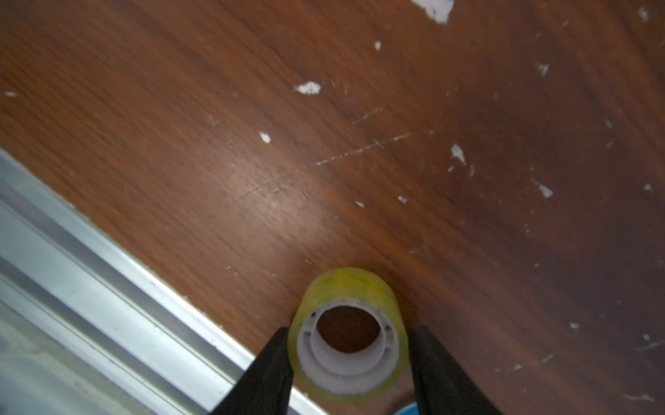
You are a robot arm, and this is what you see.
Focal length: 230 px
Please report the distance between the lens and the surface at (x=235, y=118). (in centimetres) 8.9
Distance of the surface at (x=282, y=154) from the lens in centimetres? 9.1
Work out how far the surface at (x=120, y=39) is from the camera's viewpoint. (in centimetres) 8.6
For this image, determine the depth of the surface at (x=242, y=20). (in centimetres) 8.4
Work out how far the surface at (x=326, y=217) is from the surface at (x=333, y=144). (in centimetres) 2.7
Give the depth of the surface at (x=187, y=140) relative to the camera. (in centimetres) 9.1
